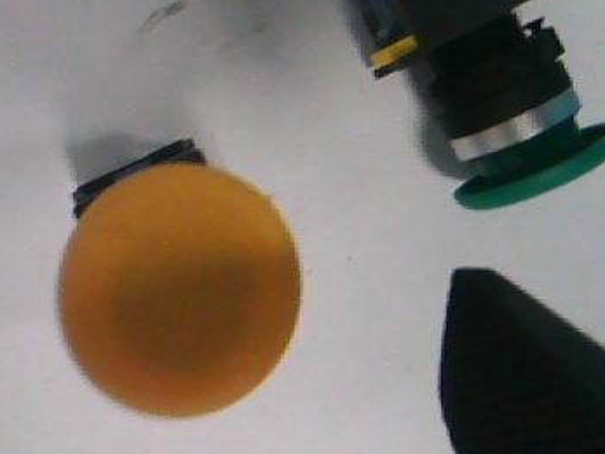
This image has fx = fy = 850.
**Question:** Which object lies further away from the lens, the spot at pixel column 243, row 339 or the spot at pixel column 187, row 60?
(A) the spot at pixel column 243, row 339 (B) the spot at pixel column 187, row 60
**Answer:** B

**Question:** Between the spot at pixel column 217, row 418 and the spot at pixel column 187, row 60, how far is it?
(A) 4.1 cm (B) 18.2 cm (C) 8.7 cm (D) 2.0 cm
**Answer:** C

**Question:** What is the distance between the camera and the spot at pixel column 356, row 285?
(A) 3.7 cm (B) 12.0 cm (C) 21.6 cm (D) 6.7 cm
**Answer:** C

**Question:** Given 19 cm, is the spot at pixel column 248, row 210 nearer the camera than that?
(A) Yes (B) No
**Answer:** A

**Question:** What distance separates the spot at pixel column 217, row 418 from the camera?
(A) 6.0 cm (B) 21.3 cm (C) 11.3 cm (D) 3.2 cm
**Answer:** B

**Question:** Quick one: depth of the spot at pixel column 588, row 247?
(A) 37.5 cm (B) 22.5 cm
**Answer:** B

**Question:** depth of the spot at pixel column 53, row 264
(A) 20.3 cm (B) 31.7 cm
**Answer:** A

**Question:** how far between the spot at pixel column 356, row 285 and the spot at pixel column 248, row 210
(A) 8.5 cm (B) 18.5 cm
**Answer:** A

